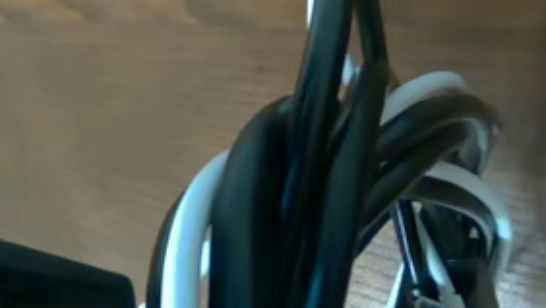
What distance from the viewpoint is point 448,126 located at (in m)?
0.115

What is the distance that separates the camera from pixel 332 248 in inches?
3.18

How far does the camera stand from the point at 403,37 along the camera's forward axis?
21.8 centimetres

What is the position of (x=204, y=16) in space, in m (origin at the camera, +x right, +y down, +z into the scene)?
(-0.030, -0.059, 0.279)

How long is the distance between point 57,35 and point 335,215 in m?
0.309

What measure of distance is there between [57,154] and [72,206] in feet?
0.107

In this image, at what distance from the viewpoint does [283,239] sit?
81mm

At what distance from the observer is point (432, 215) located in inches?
5.05

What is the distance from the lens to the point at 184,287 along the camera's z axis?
72 millimetres

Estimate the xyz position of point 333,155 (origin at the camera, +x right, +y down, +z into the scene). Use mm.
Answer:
(8, 0, 89)

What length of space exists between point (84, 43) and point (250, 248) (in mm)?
288

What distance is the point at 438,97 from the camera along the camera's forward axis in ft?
0.382

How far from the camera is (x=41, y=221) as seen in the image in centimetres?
37.2

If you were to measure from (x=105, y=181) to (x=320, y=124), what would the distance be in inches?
10.14

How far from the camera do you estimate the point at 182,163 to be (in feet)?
0.948

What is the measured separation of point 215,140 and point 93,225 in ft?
0.348

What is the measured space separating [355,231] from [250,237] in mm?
15

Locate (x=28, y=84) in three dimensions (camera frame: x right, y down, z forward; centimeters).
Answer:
(-14.8, -4.2, 37.6)
